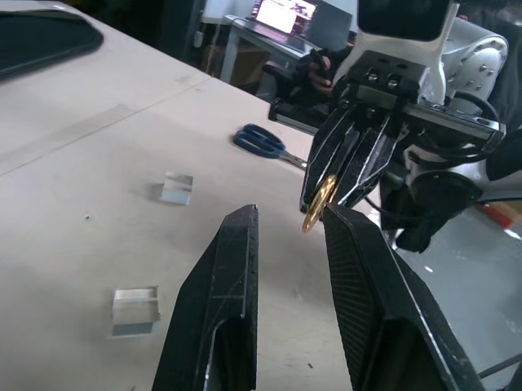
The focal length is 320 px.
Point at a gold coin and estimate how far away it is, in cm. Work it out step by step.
Location: (327, 191)
Opposite edges: (304, 232), (335, 175)
Apparent size = √((335 - 304)² + (232 - 175)²) = 65 px
Physical size ≈ 2.5 cm
Distance from the camera = focal length · physical size / apparent size = 320 · 2.5 / 65 = 12.3 cm
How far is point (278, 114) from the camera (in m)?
0.202
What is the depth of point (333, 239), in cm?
8.7
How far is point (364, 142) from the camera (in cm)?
15.0
